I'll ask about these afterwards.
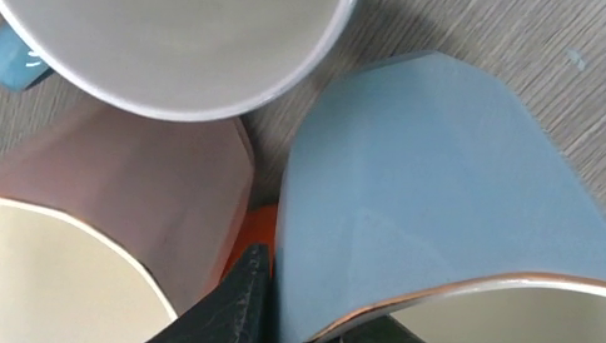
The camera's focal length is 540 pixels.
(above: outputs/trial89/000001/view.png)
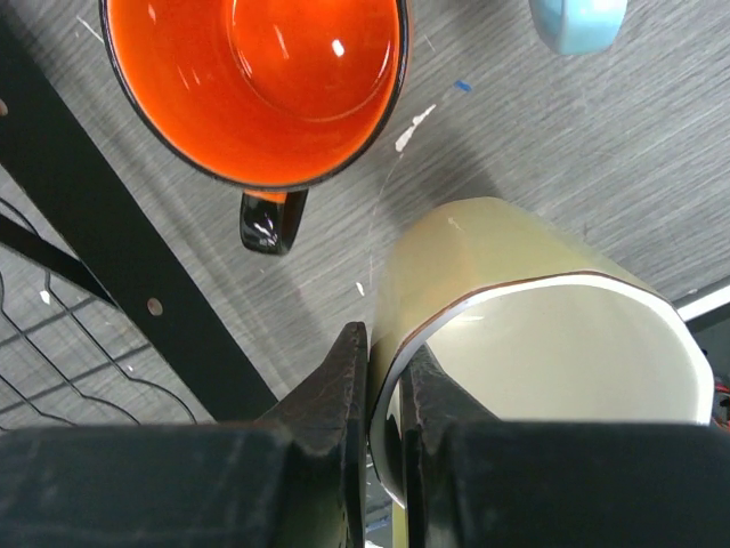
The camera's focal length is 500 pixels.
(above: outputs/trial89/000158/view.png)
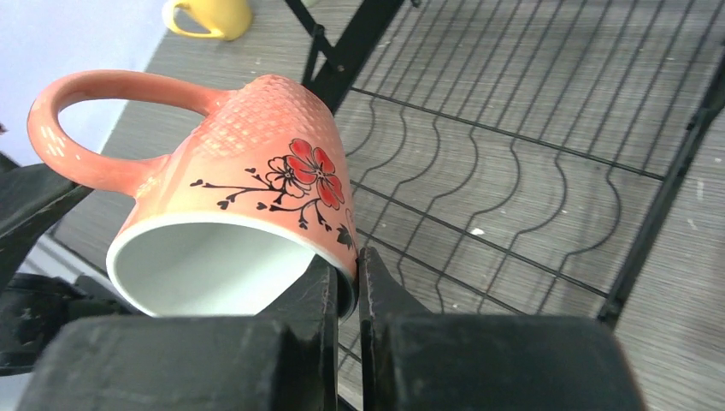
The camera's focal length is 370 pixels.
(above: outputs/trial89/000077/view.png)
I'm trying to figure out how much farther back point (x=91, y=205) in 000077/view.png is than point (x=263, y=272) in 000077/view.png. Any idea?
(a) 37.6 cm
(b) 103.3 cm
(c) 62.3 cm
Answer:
(a)
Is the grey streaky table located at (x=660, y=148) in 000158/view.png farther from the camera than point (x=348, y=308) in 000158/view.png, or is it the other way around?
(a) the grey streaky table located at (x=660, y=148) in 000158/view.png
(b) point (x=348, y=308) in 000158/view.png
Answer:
(b)
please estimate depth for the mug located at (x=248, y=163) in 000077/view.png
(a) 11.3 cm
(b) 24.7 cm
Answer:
(a)
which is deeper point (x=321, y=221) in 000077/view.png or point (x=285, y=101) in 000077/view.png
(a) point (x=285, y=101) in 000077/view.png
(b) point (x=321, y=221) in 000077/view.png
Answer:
(a)
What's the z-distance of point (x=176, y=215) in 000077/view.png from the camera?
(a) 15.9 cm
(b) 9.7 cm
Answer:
(b)
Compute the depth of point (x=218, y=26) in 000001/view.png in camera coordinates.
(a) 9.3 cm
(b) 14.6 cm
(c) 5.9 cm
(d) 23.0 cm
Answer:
(b)
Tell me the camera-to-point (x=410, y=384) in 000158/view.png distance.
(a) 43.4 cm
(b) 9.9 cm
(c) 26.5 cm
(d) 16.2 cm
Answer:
(b)
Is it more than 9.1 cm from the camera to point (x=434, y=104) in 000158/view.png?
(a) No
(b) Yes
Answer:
(b)
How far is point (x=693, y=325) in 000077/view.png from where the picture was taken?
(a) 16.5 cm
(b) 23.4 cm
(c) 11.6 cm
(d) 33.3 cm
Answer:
(b)
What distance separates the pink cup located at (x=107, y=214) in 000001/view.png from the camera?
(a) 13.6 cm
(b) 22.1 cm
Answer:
(a)
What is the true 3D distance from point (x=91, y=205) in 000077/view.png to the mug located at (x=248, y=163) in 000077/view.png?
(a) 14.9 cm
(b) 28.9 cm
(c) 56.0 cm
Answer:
(c)
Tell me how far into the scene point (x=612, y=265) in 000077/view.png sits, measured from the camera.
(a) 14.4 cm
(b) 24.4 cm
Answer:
(b)
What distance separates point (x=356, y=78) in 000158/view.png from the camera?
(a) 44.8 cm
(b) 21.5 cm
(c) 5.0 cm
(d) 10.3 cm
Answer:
(b)
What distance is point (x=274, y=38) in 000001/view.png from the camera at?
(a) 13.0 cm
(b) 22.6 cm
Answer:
(a)
